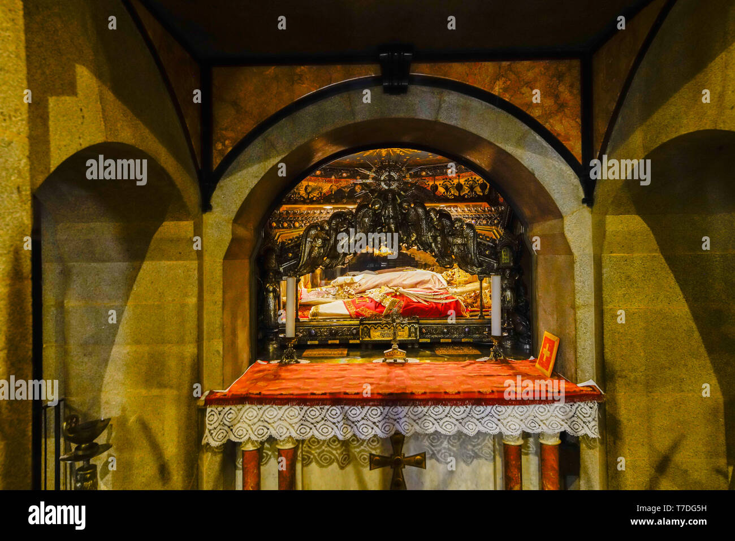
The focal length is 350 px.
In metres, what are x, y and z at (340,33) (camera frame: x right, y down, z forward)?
(-0.20, -1.72, 2.52)

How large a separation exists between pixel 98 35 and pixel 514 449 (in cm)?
387

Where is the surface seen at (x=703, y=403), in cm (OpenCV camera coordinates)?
(259, 102, 268)

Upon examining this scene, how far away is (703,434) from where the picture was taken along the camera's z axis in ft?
8.77

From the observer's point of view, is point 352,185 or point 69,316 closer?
point 69,316

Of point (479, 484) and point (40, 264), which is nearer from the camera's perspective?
point (40, 264)

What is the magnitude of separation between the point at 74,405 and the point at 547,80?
4649 millimetres

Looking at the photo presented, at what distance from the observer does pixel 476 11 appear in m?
2.34

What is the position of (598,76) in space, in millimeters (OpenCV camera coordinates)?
(1790, -1507, 2693)

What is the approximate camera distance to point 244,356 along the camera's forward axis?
3289 millimetres

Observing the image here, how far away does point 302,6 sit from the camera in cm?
227

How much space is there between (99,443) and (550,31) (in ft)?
15.1

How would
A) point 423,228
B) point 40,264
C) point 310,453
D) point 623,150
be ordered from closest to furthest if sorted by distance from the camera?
1. point 40,264
2. point 623,150
3. point 310,453
4. point 423,228

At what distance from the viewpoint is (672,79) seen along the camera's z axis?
2145 millimetres

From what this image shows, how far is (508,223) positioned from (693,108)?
1788 millimetres

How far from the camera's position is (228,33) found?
8.25 ft

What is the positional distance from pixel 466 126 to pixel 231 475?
3531 millimetres

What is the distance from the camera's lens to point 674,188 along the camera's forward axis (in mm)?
2543

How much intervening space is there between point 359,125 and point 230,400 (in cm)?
246

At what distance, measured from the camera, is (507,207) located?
3.69 meters

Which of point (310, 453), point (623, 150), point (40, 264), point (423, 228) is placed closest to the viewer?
point (40, 264)

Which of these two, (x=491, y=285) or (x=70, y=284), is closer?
(x=70, y=284)

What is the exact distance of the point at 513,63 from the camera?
2826mm
